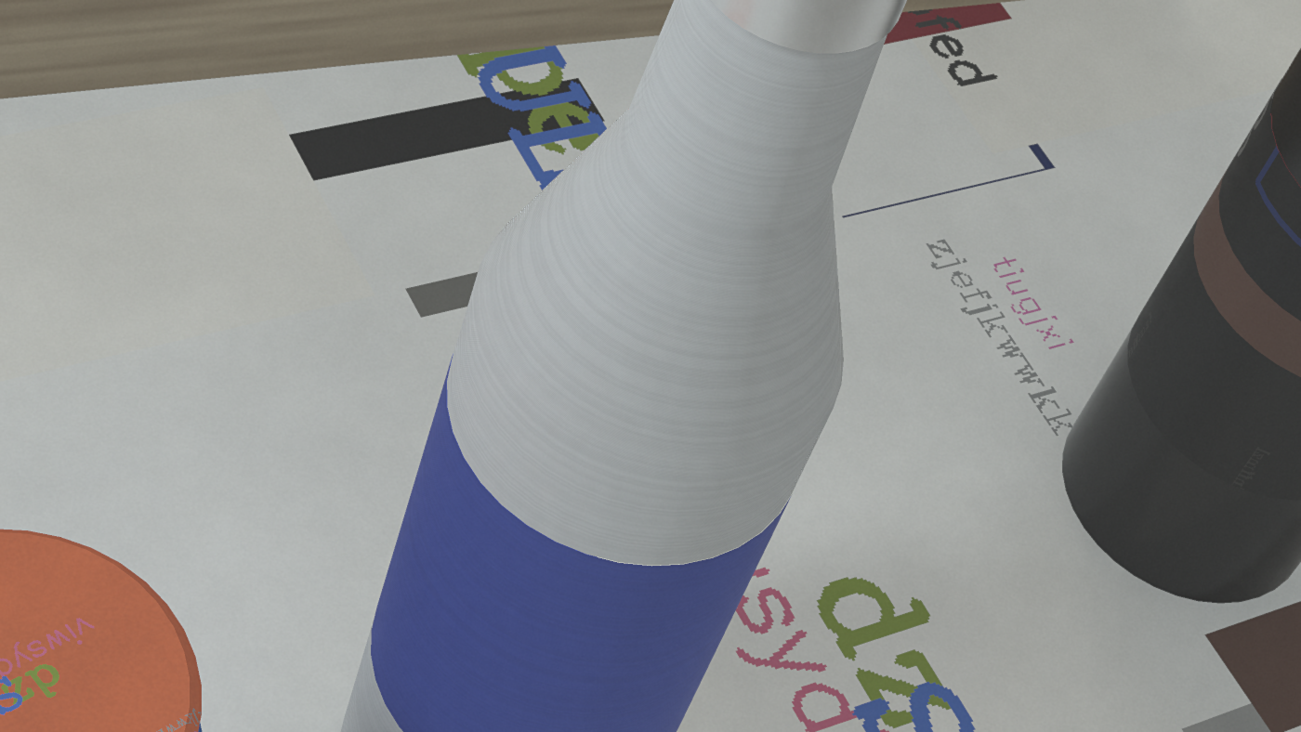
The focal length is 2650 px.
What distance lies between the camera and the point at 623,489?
15.79 inches

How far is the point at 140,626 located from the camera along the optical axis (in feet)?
1.32

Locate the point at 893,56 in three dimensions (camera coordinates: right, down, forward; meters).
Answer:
(0.062, -0.080, 0.681)

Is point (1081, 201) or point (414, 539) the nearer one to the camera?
point (414, 539)

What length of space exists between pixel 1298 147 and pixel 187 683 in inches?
9.49

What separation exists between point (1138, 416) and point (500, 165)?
16.1 centimetres

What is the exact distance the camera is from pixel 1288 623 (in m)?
0.59

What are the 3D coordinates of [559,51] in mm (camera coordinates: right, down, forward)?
(-22, -77, 652)

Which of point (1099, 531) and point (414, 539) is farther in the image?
point (1099, 531)

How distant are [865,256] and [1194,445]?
107 mm

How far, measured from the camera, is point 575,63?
0.65 m

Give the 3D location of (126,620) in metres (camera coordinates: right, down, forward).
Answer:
(-0.080, 0.039, 0.404)

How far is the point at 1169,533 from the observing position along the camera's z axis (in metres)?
0.58

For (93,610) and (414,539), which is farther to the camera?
(414,539)

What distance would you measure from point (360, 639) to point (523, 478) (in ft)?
0.44

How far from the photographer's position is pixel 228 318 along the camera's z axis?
57.5 centimetres

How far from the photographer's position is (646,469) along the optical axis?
1.304ft

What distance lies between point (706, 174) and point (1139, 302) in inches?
11.76

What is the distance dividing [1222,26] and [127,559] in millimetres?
349

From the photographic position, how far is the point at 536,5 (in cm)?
63.8

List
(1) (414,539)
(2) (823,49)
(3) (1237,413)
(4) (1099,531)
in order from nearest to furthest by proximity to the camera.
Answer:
(2) (823,49) → (1) (414,539) → (3) (1237,413) → (4) (1099,531)

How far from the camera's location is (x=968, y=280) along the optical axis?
25.09 inches

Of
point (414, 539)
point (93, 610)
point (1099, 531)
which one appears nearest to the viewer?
point (93, 610)
